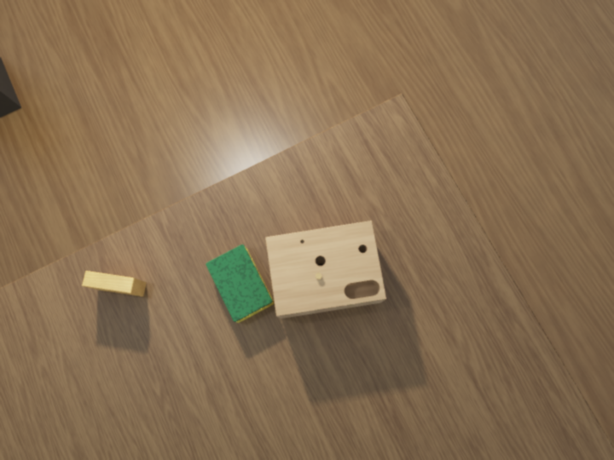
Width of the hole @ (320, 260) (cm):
1.5
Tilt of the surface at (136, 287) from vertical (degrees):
1
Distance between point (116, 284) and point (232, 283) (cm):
16.4
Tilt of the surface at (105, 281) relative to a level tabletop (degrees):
0
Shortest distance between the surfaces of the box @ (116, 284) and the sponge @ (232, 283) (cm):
10.0
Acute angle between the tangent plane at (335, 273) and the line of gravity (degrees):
90
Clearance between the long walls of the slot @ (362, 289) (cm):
2.2
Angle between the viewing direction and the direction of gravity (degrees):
12
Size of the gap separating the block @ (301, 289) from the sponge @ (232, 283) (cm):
0.6
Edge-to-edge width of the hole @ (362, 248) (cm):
1.2
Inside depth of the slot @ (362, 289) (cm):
2.9
